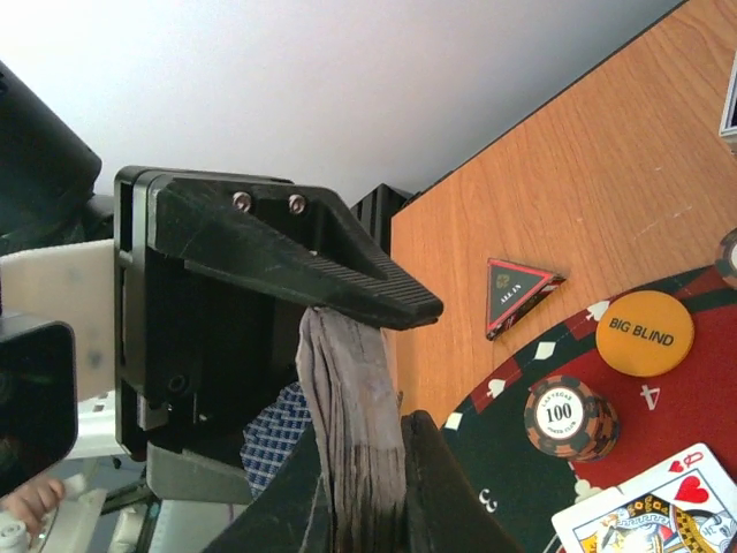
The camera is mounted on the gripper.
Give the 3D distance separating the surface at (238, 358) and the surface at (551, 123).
333 mm
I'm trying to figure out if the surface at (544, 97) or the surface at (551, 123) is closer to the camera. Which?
The surface at (551, 123)
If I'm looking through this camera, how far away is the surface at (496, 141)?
428 mm
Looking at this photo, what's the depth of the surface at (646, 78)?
319 mm
